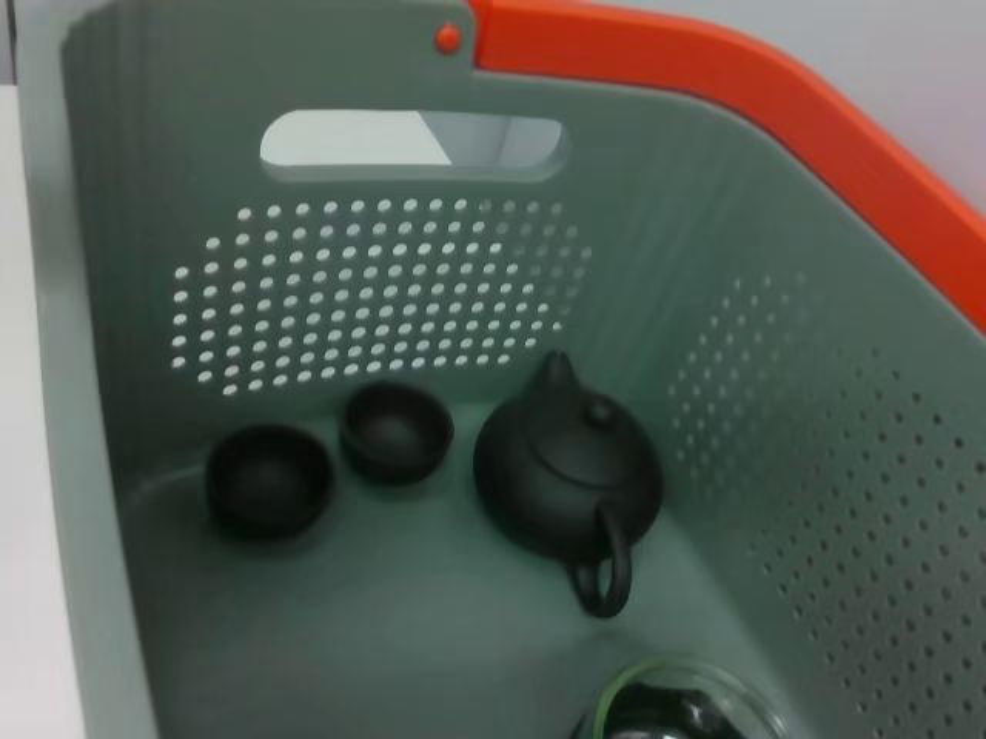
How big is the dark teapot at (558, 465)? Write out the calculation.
True size ≈ 8.2 cm
Edge pixels: (499, 408), (637, 541)
Size in the image = sqrt((637 - 499)^2 + (541 - 408)^2) = 192 px
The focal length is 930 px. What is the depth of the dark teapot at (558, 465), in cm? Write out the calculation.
Depth = focal length * true size / size in the image = 930 * 8.2 / 192 = 39.7 cm
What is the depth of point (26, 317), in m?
0.41
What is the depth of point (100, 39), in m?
0.24
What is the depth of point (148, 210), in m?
0.29
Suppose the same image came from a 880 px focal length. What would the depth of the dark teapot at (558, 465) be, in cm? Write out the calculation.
Depth = focal length * true size / size in the image = 880 * 8.2 / 192 = 37.6 cm
